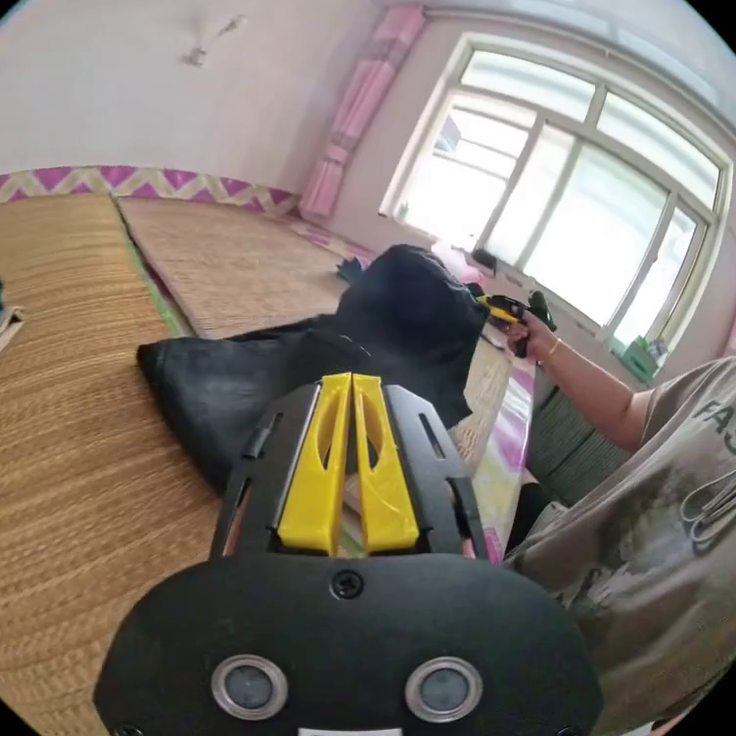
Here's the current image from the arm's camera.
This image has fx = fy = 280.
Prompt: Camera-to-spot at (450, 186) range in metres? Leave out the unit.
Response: 1.669

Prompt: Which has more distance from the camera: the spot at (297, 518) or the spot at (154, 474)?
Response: spot at (154, 474)

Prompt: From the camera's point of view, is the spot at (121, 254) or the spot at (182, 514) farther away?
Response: spot at (121, 254)

